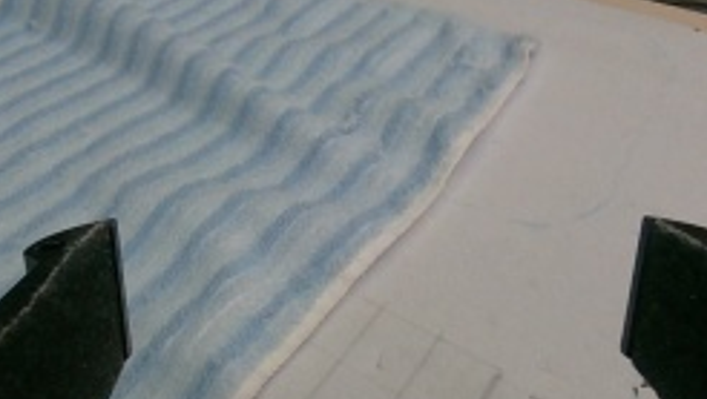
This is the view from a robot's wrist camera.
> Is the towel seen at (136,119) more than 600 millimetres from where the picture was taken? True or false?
false
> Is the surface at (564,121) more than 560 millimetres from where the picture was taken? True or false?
false
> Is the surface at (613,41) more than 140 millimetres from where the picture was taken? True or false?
true
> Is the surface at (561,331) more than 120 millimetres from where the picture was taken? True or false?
true
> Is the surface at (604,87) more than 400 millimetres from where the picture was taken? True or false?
false
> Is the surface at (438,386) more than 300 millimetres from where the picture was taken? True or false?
false
